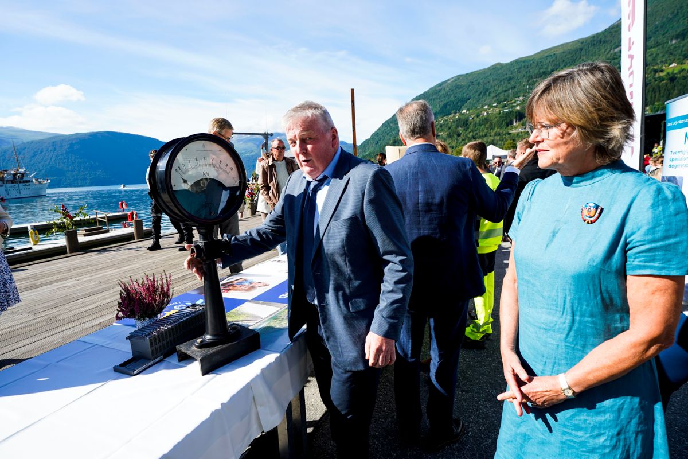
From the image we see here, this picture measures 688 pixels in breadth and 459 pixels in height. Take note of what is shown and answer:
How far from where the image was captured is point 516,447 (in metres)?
1.16

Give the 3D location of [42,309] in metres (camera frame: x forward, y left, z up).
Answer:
(4.38, 3.77, -1.00)

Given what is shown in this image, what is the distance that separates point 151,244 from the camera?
7.81 m

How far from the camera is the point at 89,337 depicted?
167 cm

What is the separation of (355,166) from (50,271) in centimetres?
721

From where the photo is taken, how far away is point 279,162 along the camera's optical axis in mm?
5012

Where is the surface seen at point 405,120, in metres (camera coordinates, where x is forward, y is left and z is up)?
(2.06, -0.36, 0.64)

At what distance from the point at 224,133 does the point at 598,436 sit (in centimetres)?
385

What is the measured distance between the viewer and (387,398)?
253 centimetres

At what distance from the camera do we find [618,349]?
0.89 metres

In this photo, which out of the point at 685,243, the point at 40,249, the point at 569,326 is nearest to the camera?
the point at 685,243

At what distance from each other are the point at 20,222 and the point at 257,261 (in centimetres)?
4008

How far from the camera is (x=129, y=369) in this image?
1.31 meters

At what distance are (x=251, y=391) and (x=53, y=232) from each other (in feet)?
32.1

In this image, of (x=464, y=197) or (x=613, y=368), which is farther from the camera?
(x=464, y=197)

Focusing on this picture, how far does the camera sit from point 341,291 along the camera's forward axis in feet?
4.62

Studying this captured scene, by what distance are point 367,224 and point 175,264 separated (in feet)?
19.6

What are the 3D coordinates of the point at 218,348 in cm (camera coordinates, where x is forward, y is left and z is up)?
(134, 48, -45)

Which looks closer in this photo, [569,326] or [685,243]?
[685,243]

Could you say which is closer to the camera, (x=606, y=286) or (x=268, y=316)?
(x=606, y=286)

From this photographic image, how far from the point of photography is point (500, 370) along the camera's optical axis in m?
2.82

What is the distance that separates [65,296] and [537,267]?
5.89m

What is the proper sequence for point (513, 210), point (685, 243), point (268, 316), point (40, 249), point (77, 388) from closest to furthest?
point (685, 243) < point (77, 388) < point (268, 316) < point (513, 210) < point (40, 249)
